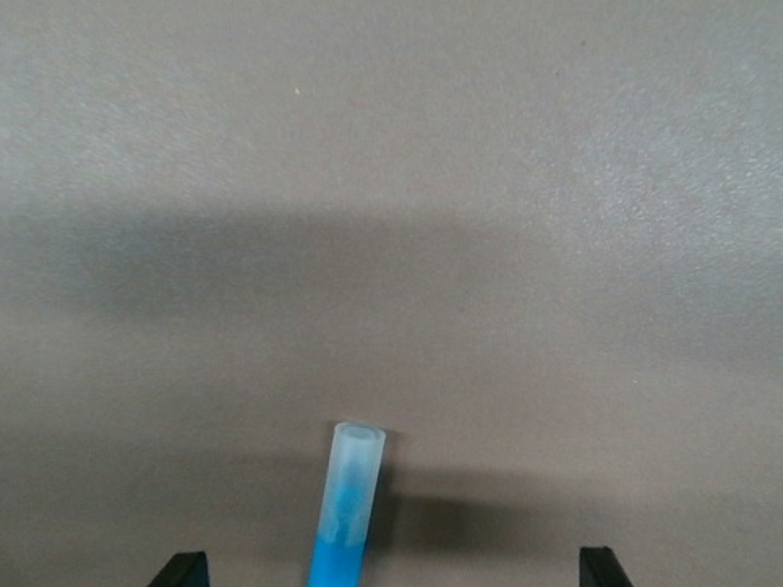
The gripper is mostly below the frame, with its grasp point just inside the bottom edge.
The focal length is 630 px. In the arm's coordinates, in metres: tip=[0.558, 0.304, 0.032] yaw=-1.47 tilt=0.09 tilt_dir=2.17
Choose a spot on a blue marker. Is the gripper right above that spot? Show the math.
Blue marker: pixel (355, 459)
Spot straight below the gripper: (409, 505)
Offset right in the image: about -0.015 m
Offset up in the image: about 0.018 m
Image right, in the arm's axes = (cos(yaw), sin(yaw)) = (cos(-1.47), sin(-1.47)) = (0.101, -0.995)
Image up, in the arm's axes = (-sin(yaw), cos(yaw)) = (0.995, 0.101)
Move = offset right * image right + offset up * image up = -0.015 * (0.101, -0.995) + 0.018 * (0.995, 0.101) = (0.016, 0.017) m
Goal = tip + move = (0.558, 0.304) + (0.016, 0.017) = (0.574, 0.321) m
Distance to move = sqrt(0.016^2 + 0.017^2) = 0.023 m
Lined up (within 0.02 m)? 0.023 >= 0.02, so no
